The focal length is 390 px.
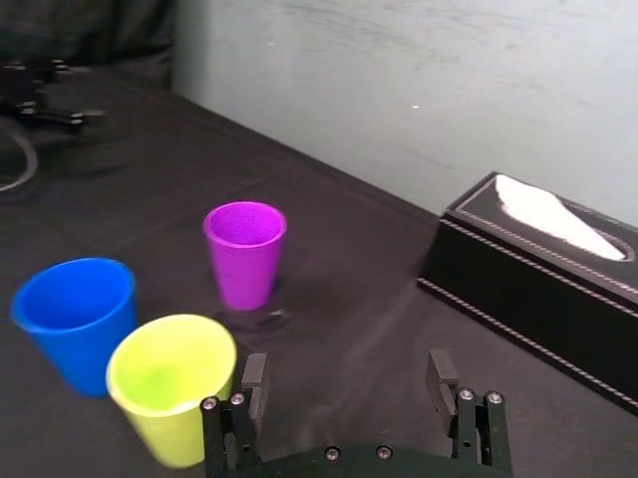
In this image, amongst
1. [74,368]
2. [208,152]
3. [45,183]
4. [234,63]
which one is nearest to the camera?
[74,368]

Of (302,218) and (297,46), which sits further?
(297,46)

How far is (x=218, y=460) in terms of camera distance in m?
0.135

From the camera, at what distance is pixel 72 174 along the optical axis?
1.626ft

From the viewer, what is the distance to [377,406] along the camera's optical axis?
29.5 centimetres

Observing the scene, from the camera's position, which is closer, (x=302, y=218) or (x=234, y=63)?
(x=302, y=218)

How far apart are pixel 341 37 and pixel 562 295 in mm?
691

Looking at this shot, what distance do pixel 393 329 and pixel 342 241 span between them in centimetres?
13.3

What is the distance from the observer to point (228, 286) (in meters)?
0.335

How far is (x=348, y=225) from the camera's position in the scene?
481mm

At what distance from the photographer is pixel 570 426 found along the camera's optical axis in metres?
0.301

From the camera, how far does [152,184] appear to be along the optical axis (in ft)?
1.642

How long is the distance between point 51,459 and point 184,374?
9.3 centimetres

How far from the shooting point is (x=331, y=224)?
1.570 ft

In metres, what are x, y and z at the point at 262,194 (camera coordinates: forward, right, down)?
(0.514, -0.079, -0.066)

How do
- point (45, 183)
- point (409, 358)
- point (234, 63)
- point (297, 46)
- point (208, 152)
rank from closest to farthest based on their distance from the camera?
point (409, 358) → point (45, 183) → point (208, 152) → point (297, 46) → point (234, 63)

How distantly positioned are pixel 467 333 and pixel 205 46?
1052mm

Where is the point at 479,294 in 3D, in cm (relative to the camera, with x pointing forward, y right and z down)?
(36.1, 14.5, 4.5)

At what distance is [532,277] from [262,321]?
231mm

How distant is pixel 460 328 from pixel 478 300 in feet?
0.104

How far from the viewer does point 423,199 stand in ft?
2.718

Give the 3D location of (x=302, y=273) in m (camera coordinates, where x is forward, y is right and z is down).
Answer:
(0.403, -0.021, 0.029)

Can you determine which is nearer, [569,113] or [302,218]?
[302,218]
